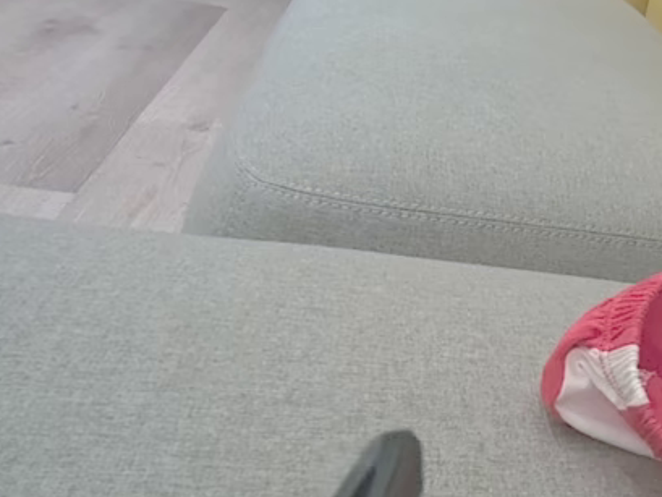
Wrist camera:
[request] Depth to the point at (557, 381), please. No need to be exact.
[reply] 0.26 m.
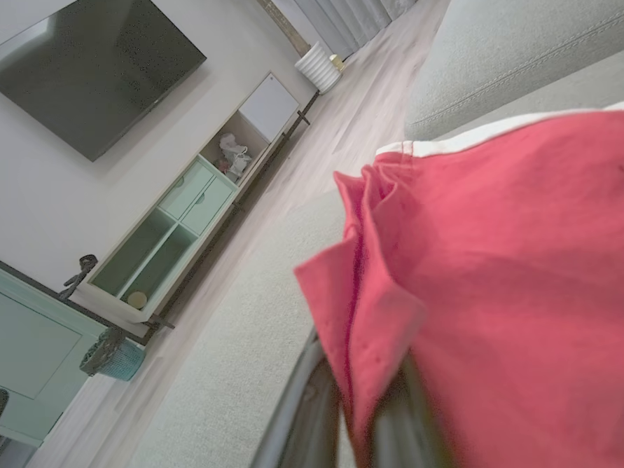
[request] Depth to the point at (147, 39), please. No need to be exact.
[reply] 2.54 m.
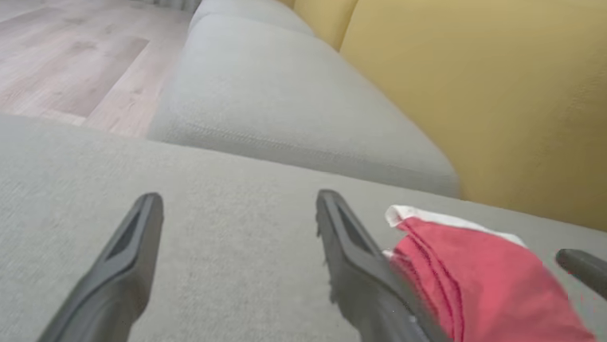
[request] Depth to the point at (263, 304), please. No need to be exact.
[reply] 0.26 m.
